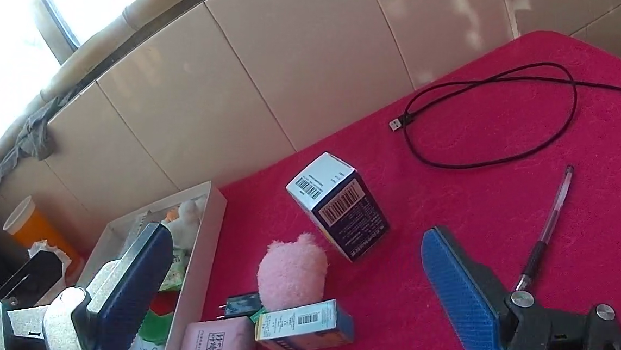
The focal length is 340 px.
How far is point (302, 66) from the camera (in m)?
0.436
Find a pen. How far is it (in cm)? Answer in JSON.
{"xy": [532, 268], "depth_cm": 18.2}
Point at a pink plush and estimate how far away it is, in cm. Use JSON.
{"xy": [290, 268], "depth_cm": 26.5}
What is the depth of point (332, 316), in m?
0.214
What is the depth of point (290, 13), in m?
0.402
